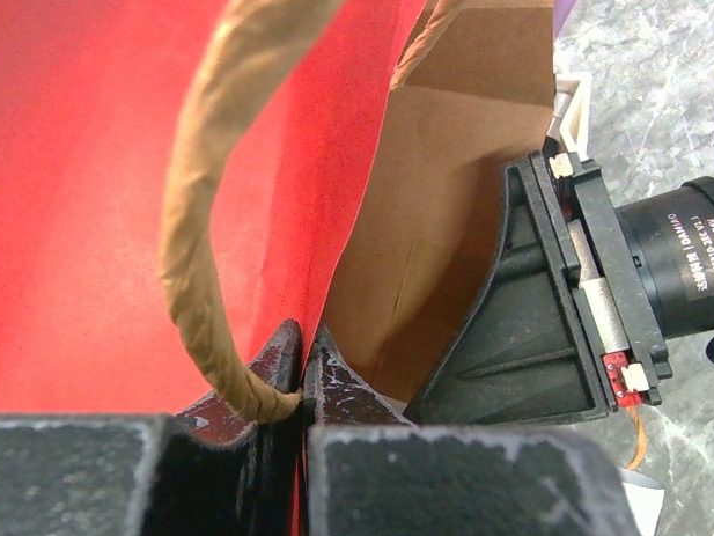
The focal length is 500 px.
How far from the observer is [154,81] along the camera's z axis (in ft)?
0.898

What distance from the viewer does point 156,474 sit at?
34 mm

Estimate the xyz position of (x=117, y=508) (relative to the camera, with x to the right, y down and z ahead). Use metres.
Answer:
(-0.015, 0.015, 0.030)

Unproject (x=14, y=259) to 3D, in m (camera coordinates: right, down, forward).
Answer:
(-0.177, -0.004, 0.246)

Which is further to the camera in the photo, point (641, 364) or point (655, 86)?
point (655, 86)

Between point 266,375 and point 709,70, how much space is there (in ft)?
1.401

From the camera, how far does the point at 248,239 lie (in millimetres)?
227

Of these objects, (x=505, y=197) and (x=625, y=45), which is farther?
(x=625, y=45)

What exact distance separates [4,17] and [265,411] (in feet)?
0.999

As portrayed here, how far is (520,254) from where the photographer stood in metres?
0.197

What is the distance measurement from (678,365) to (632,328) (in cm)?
18.7

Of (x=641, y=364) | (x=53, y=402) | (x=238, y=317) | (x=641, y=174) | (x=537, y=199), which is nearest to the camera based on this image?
(x=641, y=364)

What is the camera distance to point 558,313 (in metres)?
0.194

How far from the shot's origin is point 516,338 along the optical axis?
19.9 centimetres

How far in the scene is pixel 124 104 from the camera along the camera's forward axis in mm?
271

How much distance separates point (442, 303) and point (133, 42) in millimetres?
226

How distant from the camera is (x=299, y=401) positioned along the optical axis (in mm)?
91

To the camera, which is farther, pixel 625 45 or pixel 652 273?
pixel 625 45

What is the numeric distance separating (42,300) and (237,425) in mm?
224

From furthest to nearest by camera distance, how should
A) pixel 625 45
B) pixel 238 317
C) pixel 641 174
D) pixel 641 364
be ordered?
1. pixel 625 45
2. pixel 641 174
3. pixel 238 317
4. pixel 641 364

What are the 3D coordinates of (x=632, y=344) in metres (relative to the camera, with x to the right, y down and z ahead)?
(0.093, 0.026, 0.174)

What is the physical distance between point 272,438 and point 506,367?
0.145 m

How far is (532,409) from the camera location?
0.194 metres
